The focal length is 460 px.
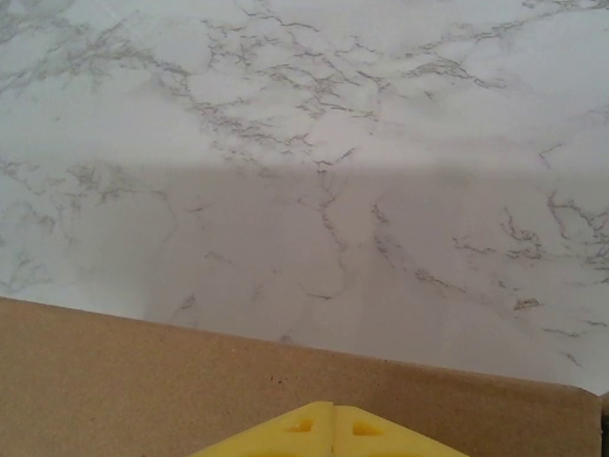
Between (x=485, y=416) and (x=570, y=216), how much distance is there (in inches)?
6.94

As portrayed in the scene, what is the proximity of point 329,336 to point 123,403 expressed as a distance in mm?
147

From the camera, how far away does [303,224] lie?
0.31 m

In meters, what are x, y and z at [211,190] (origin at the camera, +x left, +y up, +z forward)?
(0.070, 0.029, 0.357)

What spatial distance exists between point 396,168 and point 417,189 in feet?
0.07

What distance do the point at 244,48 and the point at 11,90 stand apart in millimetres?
307

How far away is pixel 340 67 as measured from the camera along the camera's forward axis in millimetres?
339

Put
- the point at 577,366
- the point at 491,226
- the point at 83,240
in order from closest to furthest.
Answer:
the point at 577,366 < the point at 491,226 < the point at 83,240

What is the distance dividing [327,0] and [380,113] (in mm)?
116

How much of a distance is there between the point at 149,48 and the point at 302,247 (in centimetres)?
26.7

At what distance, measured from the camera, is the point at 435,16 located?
316 mm

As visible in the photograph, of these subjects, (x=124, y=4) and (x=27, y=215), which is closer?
(x=27, y=215)

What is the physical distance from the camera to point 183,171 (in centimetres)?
37.6

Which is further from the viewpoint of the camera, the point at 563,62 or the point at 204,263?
the point at 204,263

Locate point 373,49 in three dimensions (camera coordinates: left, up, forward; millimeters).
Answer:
(-49, 127, 331)

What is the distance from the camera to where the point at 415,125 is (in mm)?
298

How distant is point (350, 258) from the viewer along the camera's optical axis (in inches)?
11.40

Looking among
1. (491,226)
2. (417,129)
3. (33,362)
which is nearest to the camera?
(33,362)

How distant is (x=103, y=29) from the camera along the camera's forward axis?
1.597 feet

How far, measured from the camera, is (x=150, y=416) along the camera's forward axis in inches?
5.80

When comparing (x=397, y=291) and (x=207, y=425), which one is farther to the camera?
(x=397, y=291)

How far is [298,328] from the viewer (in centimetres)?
29.1

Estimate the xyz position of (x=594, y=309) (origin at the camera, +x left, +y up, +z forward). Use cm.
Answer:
(-14.7, -4.1, 22.2)
